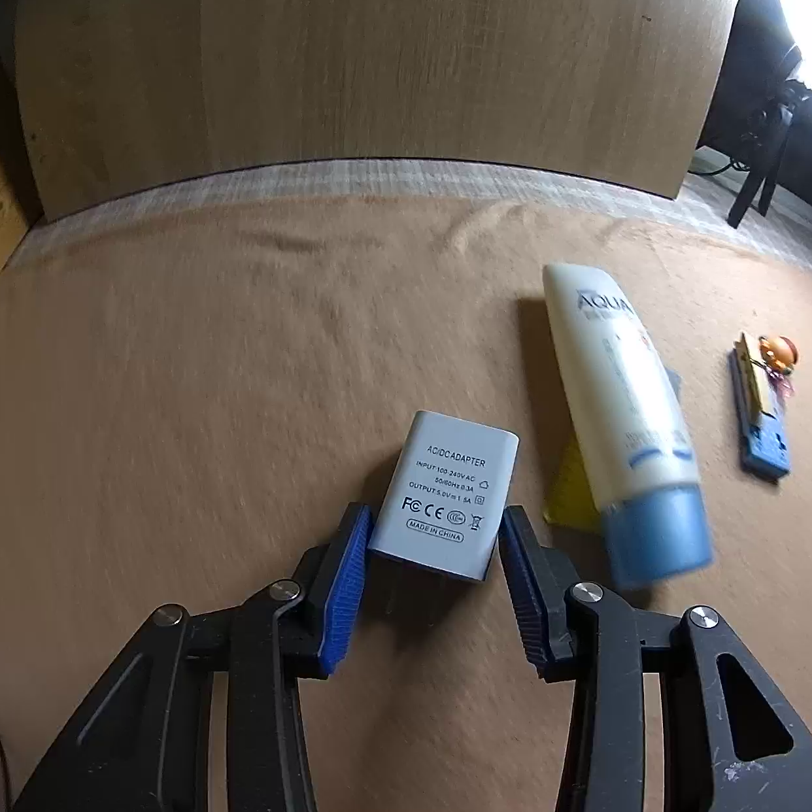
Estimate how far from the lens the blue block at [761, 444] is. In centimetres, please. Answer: I'd estimate 15.7 cm.
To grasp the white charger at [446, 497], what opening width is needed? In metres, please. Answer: Maybe 0.033 m.
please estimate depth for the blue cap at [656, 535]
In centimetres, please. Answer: The camera is 10.9 cm from the blue cap at [656, 535].
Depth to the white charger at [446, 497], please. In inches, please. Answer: About 4.4 in from the camera.
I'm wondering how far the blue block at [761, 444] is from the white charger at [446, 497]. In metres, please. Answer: Straight line: 0.172 m.
